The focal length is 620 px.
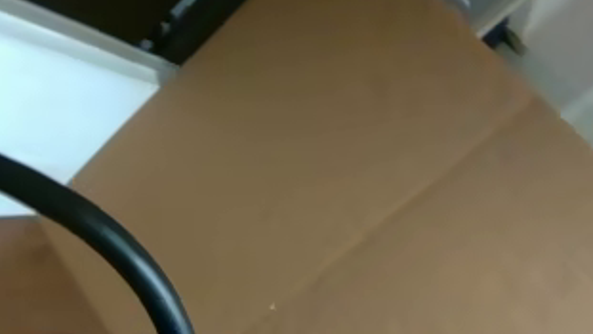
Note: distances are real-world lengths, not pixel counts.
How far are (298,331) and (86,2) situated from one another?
2.191 feet

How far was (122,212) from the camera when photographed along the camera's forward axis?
3.478 feet

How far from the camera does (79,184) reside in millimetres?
1091

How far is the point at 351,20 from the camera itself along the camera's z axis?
3.180 ft

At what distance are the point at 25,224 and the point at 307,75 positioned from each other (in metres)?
0.572

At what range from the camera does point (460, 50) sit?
92.8cm

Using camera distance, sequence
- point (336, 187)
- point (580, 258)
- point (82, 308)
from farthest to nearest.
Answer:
point (82, 308) > point (336, 187) > point (580, 258)

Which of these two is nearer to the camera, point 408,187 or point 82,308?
point 408,187

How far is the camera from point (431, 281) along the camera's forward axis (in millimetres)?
935

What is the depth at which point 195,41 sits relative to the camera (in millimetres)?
1041

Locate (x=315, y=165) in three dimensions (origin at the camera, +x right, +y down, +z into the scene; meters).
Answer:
(0.025, -0.003, 0.979)

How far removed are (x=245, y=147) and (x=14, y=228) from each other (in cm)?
43.9

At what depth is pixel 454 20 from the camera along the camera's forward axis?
929 millimetres

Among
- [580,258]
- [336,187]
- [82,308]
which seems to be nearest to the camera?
[580,258]

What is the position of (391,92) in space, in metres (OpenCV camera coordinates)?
(0.136, -0.111, 0.954)

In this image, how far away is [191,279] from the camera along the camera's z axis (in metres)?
1.020

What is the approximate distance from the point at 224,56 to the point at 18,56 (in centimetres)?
37.3

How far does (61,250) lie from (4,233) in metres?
0.122

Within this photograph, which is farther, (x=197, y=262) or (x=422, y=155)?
(x=197, y=262)

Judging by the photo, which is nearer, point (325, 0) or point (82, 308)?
point (325, 0)

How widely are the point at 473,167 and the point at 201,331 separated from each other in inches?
19.39

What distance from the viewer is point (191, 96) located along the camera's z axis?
1038 millimetres

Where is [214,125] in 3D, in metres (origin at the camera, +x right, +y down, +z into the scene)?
(-0.139, -0.070, 1.024)
